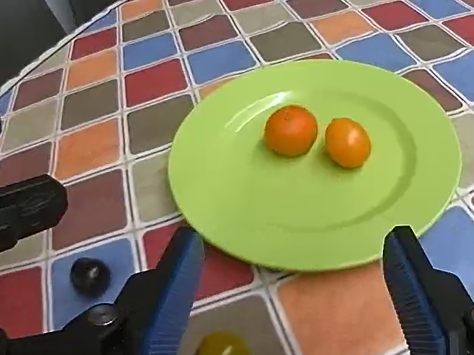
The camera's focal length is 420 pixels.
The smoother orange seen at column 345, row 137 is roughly 0.037 meters across.
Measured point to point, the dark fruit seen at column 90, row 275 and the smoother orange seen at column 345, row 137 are 0.199 meters apart.
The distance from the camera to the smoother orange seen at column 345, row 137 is 0.298 meters.
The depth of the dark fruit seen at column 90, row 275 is 0.230 meters.
